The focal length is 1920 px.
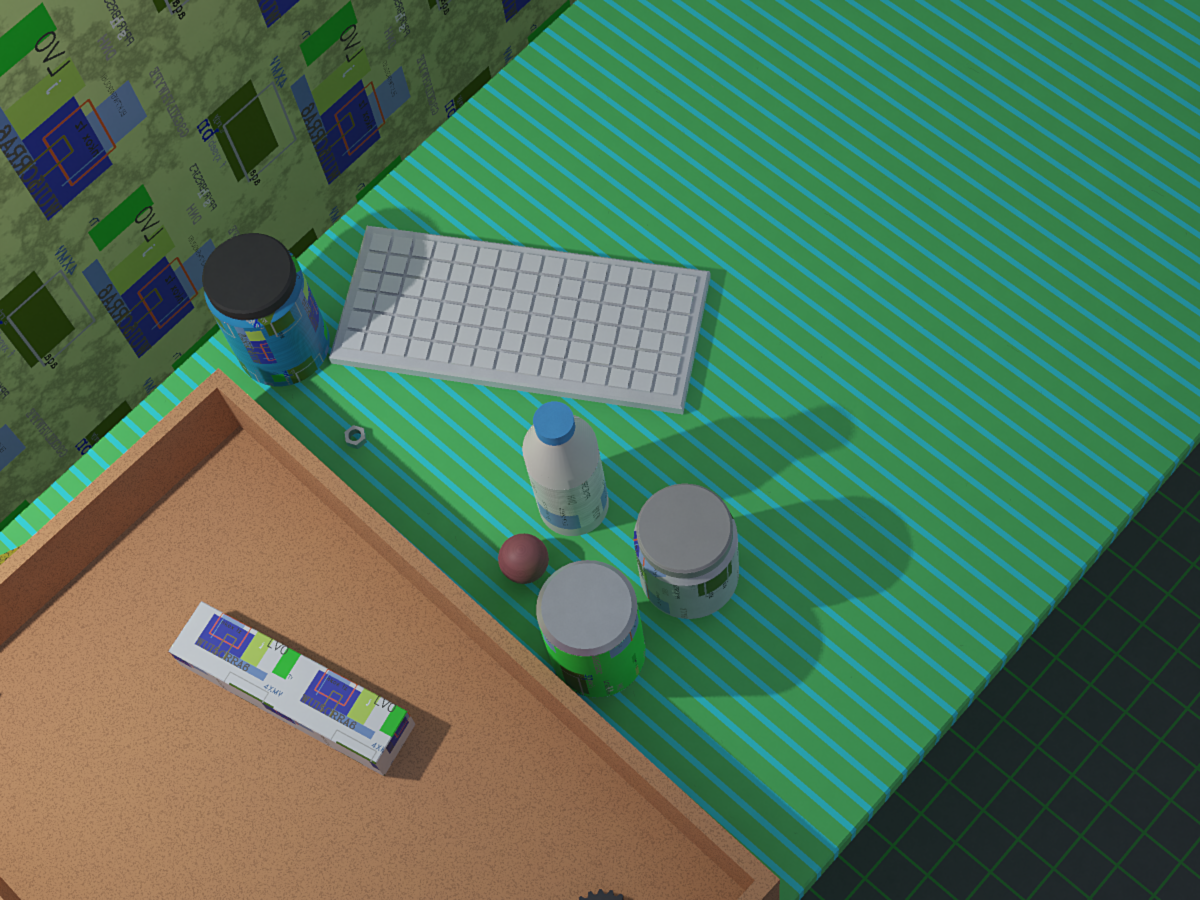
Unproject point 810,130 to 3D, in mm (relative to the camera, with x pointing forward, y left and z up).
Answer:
(1676, -184, 279)

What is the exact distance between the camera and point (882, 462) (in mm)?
1541

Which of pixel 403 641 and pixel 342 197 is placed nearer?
pixel 403 641

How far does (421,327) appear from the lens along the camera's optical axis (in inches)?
63.25

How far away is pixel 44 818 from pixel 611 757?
17.39 inches

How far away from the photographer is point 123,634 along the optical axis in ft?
5.01

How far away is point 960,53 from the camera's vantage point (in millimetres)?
1696

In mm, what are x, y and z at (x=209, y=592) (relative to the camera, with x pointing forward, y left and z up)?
(1536, 313, -114)

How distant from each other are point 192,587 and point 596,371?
370mm

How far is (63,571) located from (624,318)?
1.635 feet

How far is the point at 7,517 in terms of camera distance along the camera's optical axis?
85.82 inches

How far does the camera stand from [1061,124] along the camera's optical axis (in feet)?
5.44

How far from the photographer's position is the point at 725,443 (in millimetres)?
1559

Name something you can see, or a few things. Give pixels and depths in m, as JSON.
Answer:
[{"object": "nut", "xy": [355, 431], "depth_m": 1.586}, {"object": "bottle", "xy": [565, 470], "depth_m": 1.429}]

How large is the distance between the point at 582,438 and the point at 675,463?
149 mm

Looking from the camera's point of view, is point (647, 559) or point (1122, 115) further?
point (1122, 115)

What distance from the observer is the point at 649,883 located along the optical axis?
1412mm

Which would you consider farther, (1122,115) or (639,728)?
(1122,115)
